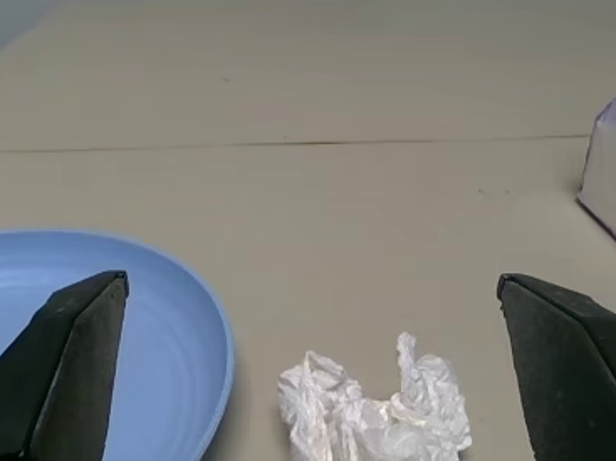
[INFO] foreground pick, the spot at 517,12 vs the spot at 183,290: The spot at 183,290
[INFO] measured depth of the crumpled white tissue wad at 386,458: 17.2 centimetres
[INFO] nearer of the spot at 403,277 and the spot at 140,185: The spot at 403,277
